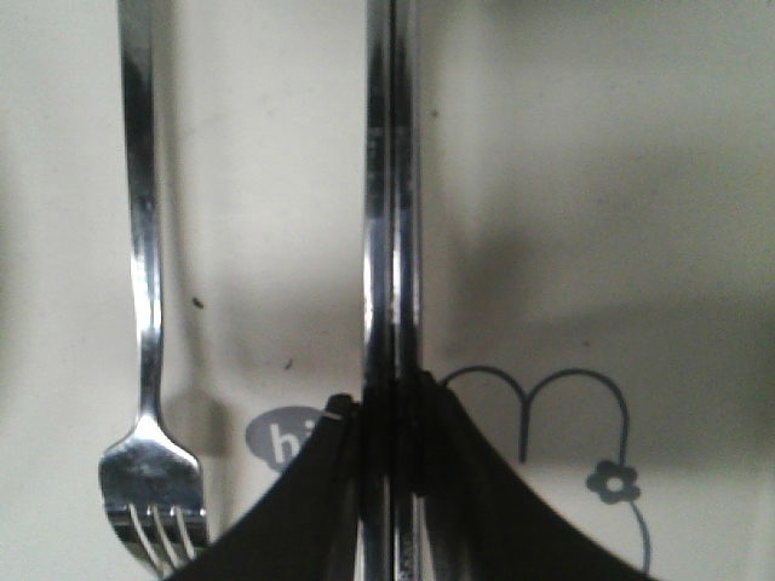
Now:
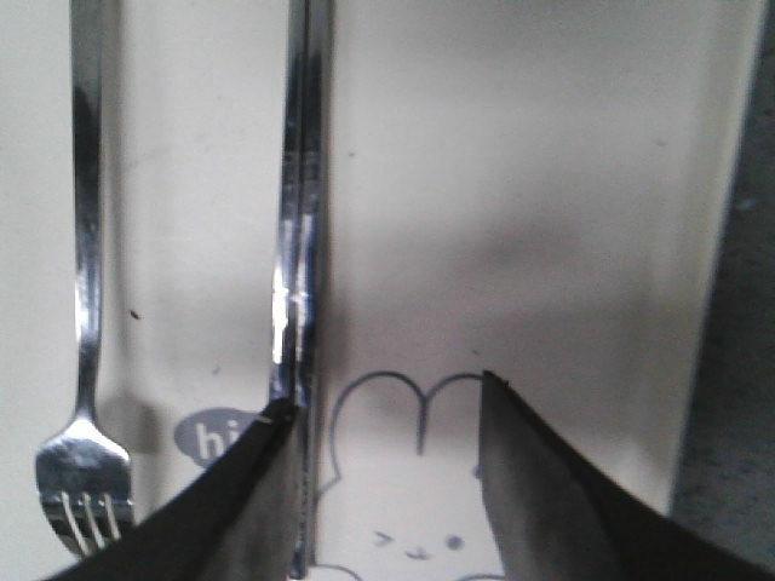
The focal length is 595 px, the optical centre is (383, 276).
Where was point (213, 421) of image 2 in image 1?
[288, 421]
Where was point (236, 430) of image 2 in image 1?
[312, 430]
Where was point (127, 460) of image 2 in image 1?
[197, 468]
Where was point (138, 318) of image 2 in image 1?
[202, 307]
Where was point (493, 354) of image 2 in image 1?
[604, 346]
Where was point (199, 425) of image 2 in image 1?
[272, 425]
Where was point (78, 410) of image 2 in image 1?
[142, 413]
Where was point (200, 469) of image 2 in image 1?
[275, 473]
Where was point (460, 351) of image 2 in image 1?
[570, 343]
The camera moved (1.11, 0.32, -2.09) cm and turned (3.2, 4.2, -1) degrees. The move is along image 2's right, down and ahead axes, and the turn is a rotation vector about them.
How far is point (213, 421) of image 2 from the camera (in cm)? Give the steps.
Match in image 1: (288, 421)
Lens distortion: small
Without the rotation = (288, 421) rotated by (-3.2, -4.2, 1) degrees = (238, 457)
Parallax in y = 457 − 421 = 36 px
Pixels from centre = 457 − 276 = 181 px
Depth = (focal length × move down − pixels from centre × move ahead) / parallax = (595 × 0.32 − 181 × (-2.09)) / 36 = (190.4 − (-378.29)) / 36 = 568.69 / 36 = 15.8 cm
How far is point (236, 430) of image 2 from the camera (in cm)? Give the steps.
Match in image 1: (312, 430)
Lens distortion: small
Without the rotation = (312, 430) rotated by (-3.2, -4.2, 1) degrees = (263, 466)
Parallax in y = 466 − 430 = 36 px
Pixels from centre = 466 − 276 = 190 px
Depth = (focal length × move down − pixels from centre × move ahead) / parallax = (595 × 0.32 − 190 × (-2.09)) / 36 = (190.4 − (-397.1)) / 36 = 587.5 / 36 = 16.3 cm
